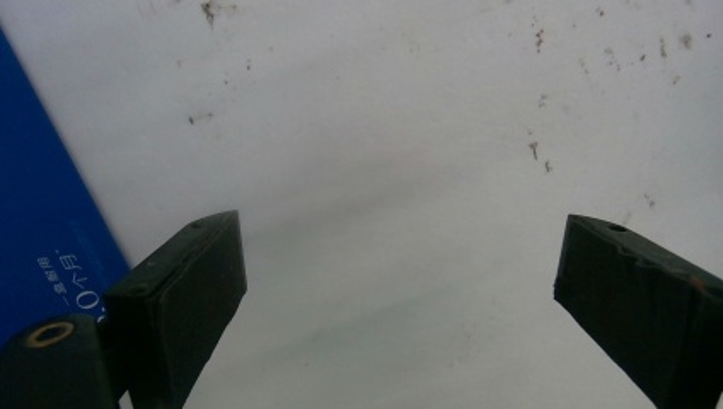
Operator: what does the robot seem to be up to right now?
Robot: hovering over a surface, task unclear
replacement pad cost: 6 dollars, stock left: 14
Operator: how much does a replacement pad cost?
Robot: a replacement pad costs 6 dollars.
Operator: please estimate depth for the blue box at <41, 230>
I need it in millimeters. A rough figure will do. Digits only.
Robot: 124
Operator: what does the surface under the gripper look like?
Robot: whitish with dark specks and stains
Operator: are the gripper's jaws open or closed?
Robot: the jaws are wide open with nothing between them.
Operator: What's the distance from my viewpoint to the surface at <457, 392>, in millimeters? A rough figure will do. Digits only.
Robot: 180
